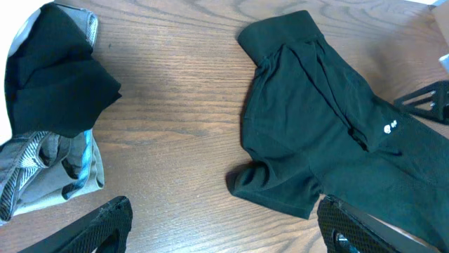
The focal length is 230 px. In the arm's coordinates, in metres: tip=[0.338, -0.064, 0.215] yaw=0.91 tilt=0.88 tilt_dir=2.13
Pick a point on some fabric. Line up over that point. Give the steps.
Fabric: at (59, 81)
Going straight down, the gripper lands at: (158, 208)
Error right in the image ~ -0.112 m
Error up in the image ~ 0.110 m
Image right, in the arm's axes = (cos(yaw), sin(yaw)) = (cos(0.91), sin(0.91)) = (0.614, 0.790)
Image up, in the arm's axes = (-sin(yaw), cos(yaw)) = (-0.790, 0.614)
Move = error right * image right + error up * image up = -0.112 * (0.614, 0.790) + 0.110 * (-0.790, 0.614) = (-0.156, -0.021) m
New position = tip + move = (0.338, -0.064) + (-0.156, -0.021) = (0.182, -0.085) m
Length of the move = sqrt((-0.156)**2 + (-0.021)**2) = 0.157 m
Lined up already (within 0.02 m)? 0.157 >= 0.02, so no
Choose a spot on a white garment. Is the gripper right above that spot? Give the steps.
White garment: at (16, 17)
Going straight down, the gripper lands at: (158, 208)
Error right in the image ~ -0.147 m
Error up in the image ~ 0.152 m
Image right, in the arm's axes = (cos(yaw), sin(yaw)) = (cos(0.91), sin(0.91)) = (0.614, 0.790)
Image up, in the arm's axes = (-sin(yaw), cos(yaw)) = (-0.790, 0.614)
Move = error right * image right + error up * image up = -0.147 * (0.614, 0.790) + 0.152 * (-0.790, 0.614) = (-0.210, -0.023) m
New position = tip + move = (0.338, -0.064) + (-0.210, -0.023) = (0.128, -0.087) m
Length of the move = sqrt((-0.210)**2 + (-0.023)**2) = 0.211 m
Lined up (within 0.02 m)? 0.211 >= 0.02, so no
